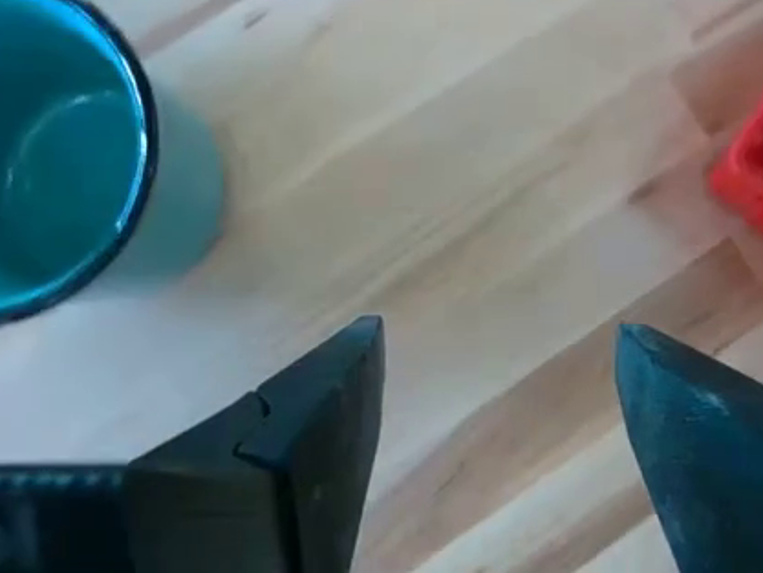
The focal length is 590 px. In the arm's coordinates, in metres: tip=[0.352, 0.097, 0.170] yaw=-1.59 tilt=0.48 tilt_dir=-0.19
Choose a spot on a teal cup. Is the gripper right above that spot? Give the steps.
Teal cup: pixel (11, 154)
Going straight down, the gripper lands at: (446, 335)
Offset right in the image ≈ -0.190 m
Offset up in the image ≈ 0.077 m
Image right, in the arm's axes = (cos(yaw), sin(yaw)) = (cos(-1.59), sin(-1.59)) = (-0.019, -1.000)
Image up, in the arm's axes = (-sin(yaw), cos(yaw)) = (1.000, -0.019)
Move = offset right × image right + offset up × image up = -0.190 × (-0.019, -1.000) + 0.077 × (1.000, -0.019) = (0.081, 0.189) m
Target = tip + move = (0.352, 0.097) + (0.081, 0.189) = (0.433, 0.286) m
Distance to move = √(0.081² + 0.189²) = 0.206 m
Lined up (within 0.02 m)? 0.206 ≥ 0.02, so no
